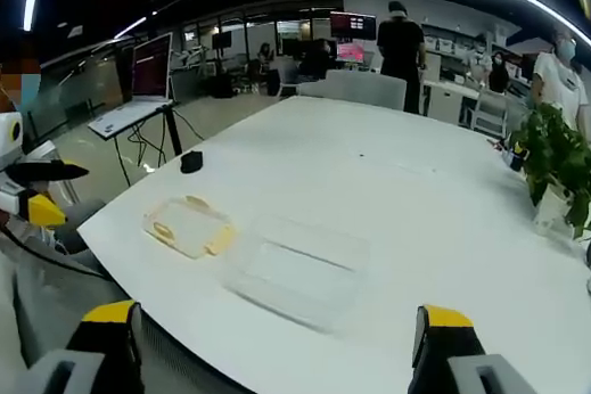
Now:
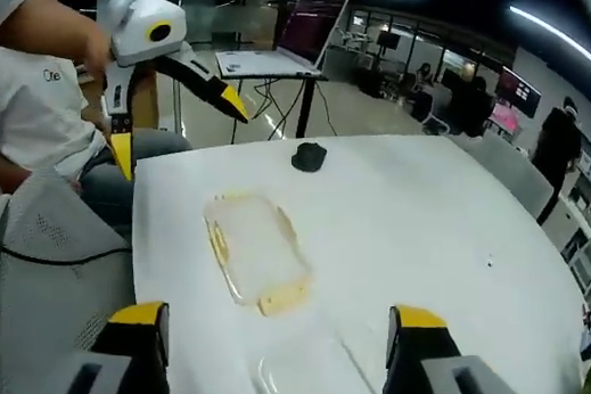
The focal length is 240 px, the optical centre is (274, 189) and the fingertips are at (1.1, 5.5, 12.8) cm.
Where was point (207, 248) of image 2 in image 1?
[156, 244]
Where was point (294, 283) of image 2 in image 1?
[221, 228]
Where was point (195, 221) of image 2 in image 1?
[139, 234]
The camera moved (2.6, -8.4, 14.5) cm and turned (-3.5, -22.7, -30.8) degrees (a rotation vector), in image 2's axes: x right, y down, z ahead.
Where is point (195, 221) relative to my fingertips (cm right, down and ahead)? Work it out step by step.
In image 1: (139, 234)
Lens distortion: too large to triangulate
Estimated depth ≈ 33.9 cm
Right of the camera ≈ -11.6 cm
Down from the camera ≈ 4.7 cm
From the fingertips = (right, down, depth) - fingertips = (-11.6, 4.7, 33.9) - (1.1, 5.5, 12.8) = (-12.7, -0.8, 21.1) cm
Between the fingers? no
